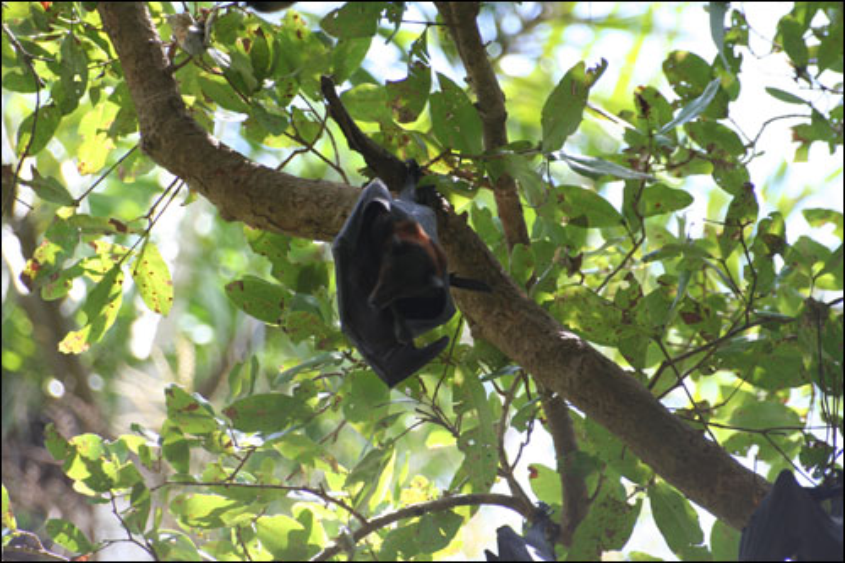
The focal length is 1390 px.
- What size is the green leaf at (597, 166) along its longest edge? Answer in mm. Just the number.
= 129
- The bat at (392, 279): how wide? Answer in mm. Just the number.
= 156
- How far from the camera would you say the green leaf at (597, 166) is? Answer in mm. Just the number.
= 1695
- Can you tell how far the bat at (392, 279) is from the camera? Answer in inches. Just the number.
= 55.8
